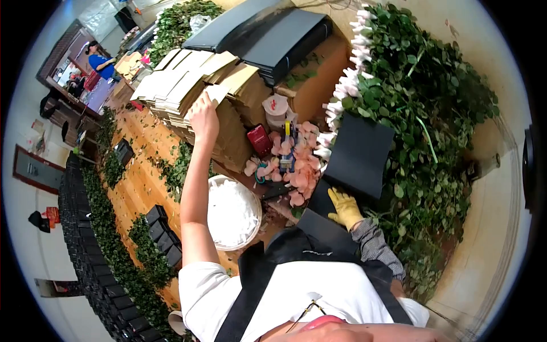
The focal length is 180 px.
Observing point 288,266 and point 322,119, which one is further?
point 322,119

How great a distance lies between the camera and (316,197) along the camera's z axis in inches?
26.52

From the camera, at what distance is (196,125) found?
41.8 centimetres

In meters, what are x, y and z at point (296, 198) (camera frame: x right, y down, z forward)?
(0.106, 0.119, 0.709)

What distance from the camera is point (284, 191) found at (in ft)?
2.382

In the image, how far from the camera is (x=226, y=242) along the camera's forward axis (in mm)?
1183

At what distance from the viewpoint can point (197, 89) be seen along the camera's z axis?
51.2 cm

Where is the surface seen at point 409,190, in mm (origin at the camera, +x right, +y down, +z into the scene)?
(620, 93, 593)

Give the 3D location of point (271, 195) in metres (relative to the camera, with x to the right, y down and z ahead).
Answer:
(0.007, 0.110, 0.734)

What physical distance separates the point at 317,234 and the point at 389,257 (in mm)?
245

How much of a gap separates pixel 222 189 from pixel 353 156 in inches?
40.34

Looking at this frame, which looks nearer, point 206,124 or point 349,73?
point 206,124

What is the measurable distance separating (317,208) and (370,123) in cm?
39.0

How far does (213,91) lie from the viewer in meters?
0.498

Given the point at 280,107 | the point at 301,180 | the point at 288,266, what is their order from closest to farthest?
the point at 288,266, the point at 280,107, the point at 301,180

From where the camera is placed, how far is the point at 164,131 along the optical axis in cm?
211.5

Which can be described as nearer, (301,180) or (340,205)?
(340,205)

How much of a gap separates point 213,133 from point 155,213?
5.640 ft

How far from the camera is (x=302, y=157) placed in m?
0.737

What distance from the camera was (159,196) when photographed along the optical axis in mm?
1859

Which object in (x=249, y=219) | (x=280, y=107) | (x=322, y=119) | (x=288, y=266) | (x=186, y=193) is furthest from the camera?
(x=249, y=219)

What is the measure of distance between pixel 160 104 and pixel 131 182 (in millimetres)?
2240

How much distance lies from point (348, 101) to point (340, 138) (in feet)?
0.478
